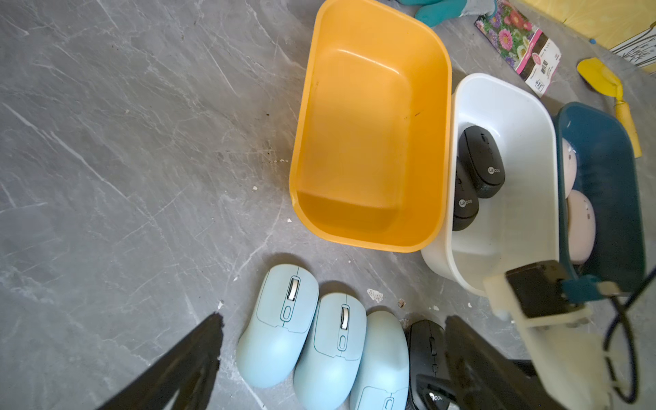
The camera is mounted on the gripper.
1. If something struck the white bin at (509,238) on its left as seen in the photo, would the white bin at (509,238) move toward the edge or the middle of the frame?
The edge
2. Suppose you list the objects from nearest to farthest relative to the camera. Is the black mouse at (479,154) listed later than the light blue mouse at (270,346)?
Yes
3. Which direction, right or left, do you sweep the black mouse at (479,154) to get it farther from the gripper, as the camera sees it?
Right
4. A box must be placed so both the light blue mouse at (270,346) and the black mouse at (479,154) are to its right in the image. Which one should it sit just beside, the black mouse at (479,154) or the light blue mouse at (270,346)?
The light blue mouse
